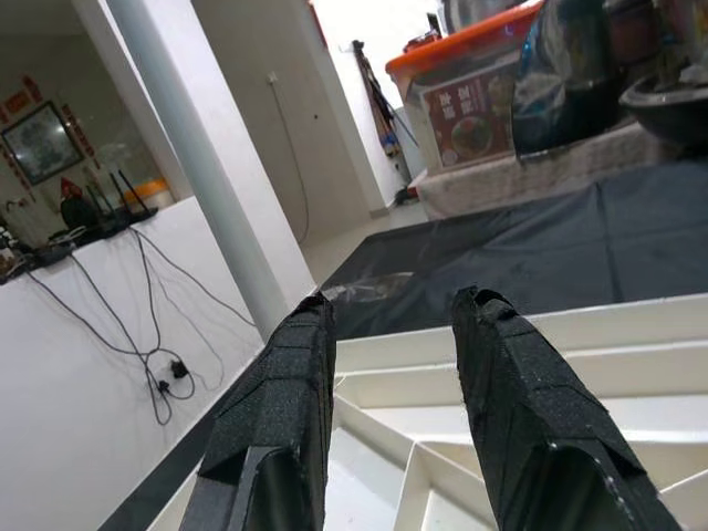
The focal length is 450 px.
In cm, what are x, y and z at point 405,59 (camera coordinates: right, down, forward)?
(12.4, -47.8, 105.1)

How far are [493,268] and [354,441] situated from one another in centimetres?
28.4

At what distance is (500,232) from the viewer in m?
0.618

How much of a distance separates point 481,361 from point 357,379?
0.291m

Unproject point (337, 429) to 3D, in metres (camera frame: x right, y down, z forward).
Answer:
(-0.012, 0.132, 0.351)

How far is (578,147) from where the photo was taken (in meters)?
0.931

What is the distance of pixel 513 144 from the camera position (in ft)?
3.363

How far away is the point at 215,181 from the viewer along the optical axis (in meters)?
0.389

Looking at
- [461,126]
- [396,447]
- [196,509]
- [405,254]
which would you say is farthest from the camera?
[461,126]

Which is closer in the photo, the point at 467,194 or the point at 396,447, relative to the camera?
the point at 396,447

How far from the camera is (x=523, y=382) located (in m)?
0.068

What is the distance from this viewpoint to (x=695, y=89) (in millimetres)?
628

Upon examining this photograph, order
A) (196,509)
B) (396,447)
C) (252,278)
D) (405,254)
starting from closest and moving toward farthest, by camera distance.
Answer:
(196,509) → (396,447) → (252,278) → (405,254)

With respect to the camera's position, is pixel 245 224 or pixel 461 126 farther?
pixel 461 126

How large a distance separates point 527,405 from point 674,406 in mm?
237

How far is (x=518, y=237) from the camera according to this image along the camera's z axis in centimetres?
58.2

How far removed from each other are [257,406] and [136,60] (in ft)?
1.216

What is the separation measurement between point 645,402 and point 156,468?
1.292 ft

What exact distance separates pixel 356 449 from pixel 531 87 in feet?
2.971

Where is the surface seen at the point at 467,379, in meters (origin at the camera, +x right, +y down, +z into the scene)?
(0.024, 0.025, 0.096)

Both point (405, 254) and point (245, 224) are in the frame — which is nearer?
point (245, 224)

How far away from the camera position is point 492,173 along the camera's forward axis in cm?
102.2

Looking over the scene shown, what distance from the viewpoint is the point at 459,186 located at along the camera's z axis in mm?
1066
